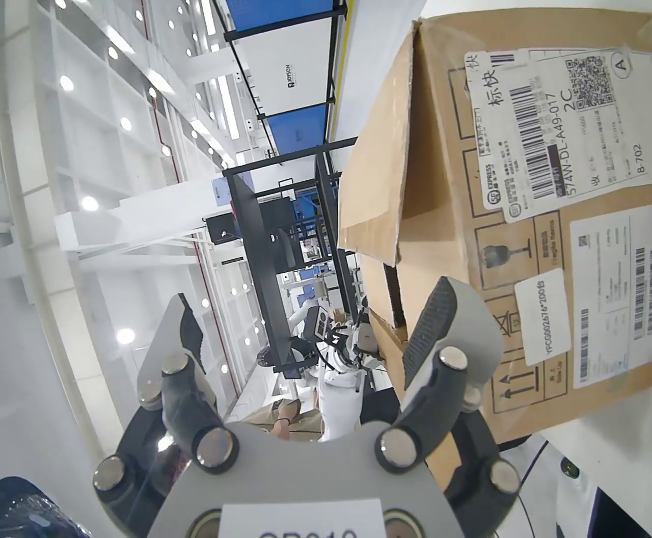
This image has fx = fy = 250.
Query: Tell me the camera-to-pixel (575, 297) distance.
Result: 0.131 metres
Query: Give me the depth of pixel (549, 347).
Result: 0.134 metres
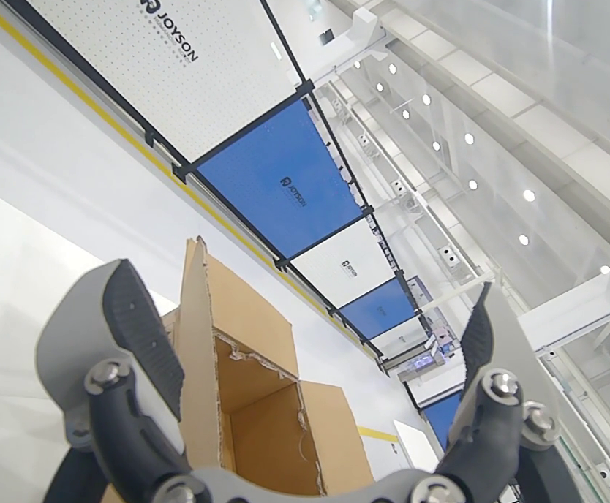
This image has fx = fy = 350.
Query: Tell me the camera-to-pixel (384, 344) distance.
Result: 5.590 metres
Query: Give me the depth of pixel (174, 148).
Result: 2.450 metres
